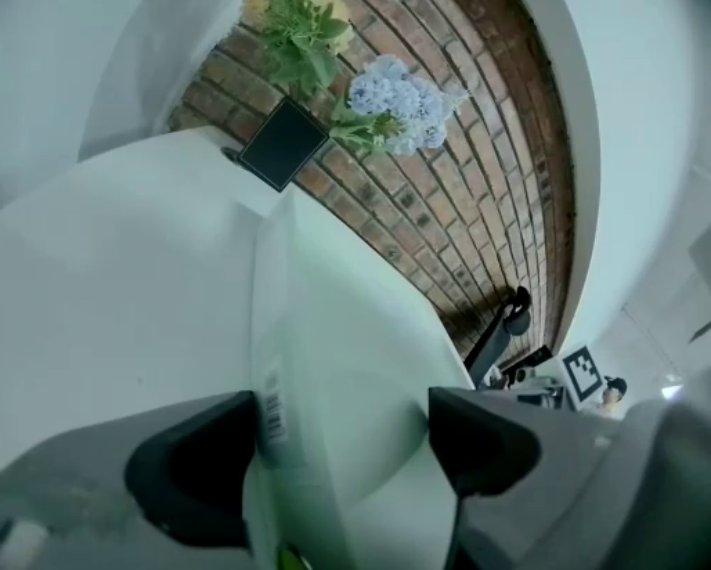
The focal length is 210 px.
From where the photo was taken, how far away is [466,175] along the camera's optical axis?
453 mm

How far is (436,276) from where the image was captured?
669 millimetres

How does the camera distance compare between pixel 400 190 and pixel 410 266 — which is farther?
pixel 410 266

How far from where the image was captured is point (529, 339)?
140.4 centimetres

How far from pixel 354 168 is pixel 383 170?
0.064 m

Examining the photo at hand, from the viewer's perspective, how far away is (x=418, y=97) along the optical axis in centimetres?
17.1

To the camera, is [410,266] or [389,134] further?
[410,266]

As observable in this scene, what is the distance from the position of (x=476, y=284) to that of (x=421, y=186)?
0.482 m

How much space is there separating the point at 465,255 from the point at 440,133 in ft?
1.556

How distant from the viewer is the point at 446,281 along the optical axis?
2.293ft

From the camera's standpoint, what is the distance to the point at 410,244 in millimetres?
564

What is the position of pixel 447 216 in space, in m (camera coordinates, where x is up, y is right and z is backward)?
(0.183, 0.249, -0.526)

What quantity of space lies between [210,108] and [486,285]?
3.231ft

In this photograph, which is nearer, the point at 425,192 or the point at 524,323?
the point at 425,192

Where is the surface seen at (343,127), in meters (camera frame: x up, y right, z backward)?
(0.192, -0.012, -0.218)

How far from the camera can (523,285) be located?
0.838m

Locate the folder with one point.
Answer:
(336,329)

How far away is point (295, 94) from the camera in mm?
282
